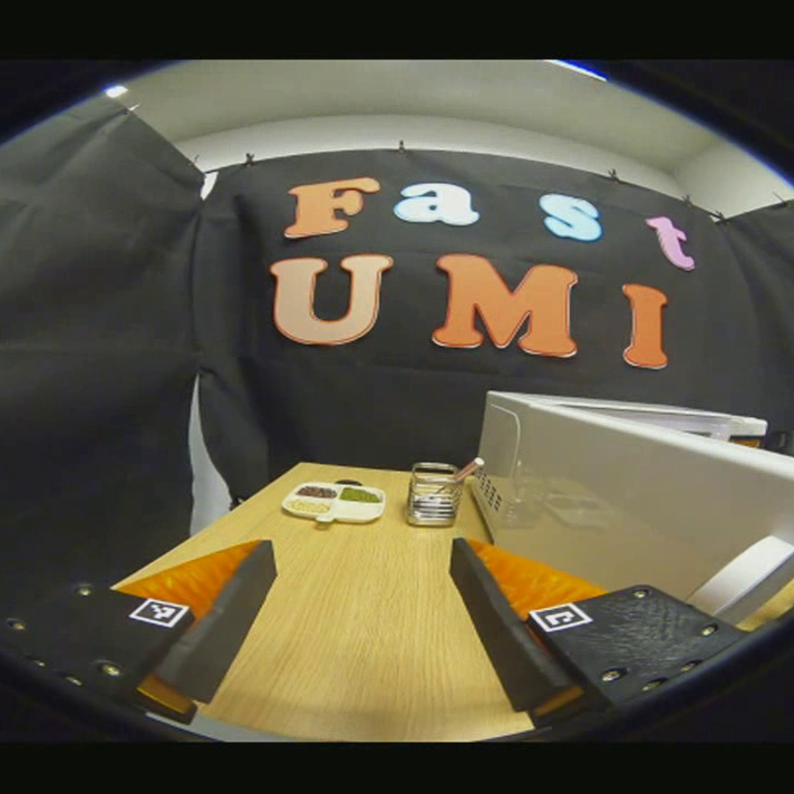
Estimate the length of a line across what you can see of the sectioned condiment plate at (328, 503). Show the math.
True size ~ 17.2 cm
Edges: (282, 502), (384, 502)
Size in pixels = 384 - 282 = 102 px
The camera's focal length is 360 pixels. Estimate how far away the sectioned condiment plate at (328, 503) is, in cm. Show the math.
Depth = focal length * true size / size in pixels = 360 * 17.2 / 102 = 60.7 cm
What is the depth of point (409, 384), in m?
0.872
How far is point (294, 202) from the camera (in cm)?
88.8
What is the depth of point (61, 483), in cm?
52.7
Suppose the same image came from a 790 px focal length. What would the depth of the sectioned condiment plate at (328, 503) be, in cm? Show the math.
Depth = focal length * true size / size in pixels = 790 * 17.2 / 102 = 133.2 cm
